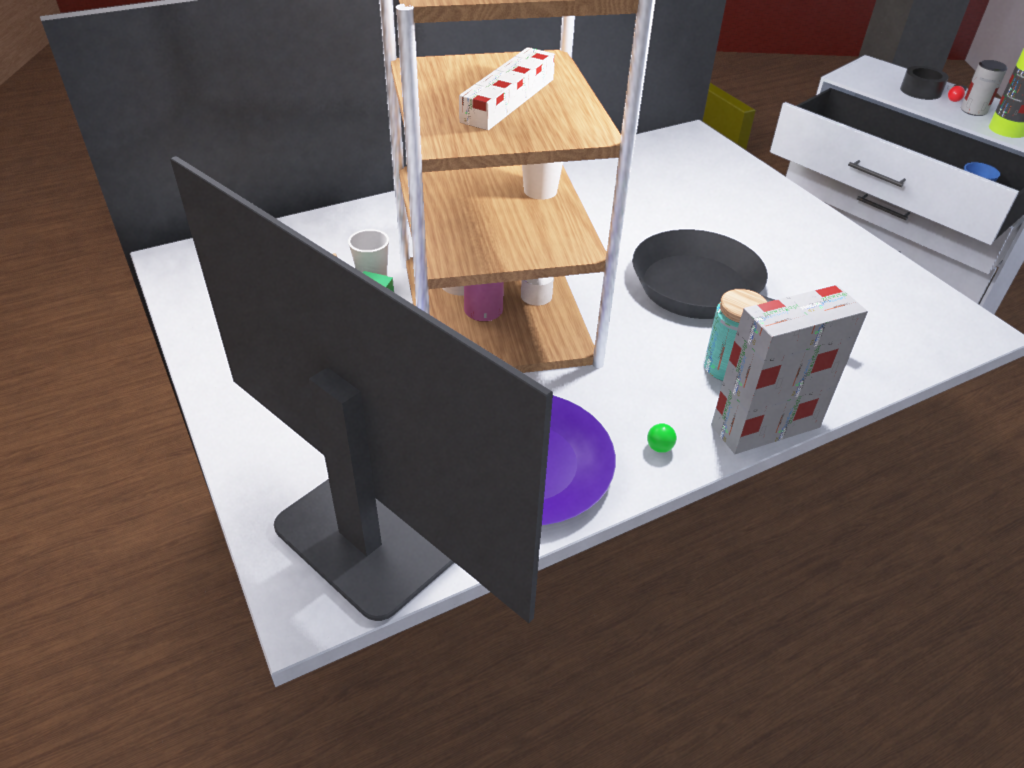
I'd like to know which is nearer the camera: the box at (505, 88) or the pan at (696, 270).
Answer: the box
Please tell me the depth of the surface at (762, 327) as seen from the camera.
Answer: about 1.04 metres
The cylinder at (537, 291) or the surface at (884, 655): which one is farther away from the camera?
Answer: the surface at (884, 655)
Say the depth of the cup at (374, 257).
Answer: about 1.39 metres
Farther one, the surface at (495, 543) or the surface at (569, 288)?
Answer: the surface at (569, 288)
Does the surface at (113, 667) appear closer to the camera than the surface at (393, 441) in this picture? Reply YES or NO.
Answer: NO
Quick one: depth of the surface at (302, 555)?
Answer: about 1.02 metres
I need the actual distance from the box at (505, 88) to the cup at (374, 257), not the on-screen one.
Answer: about 0.42 metres
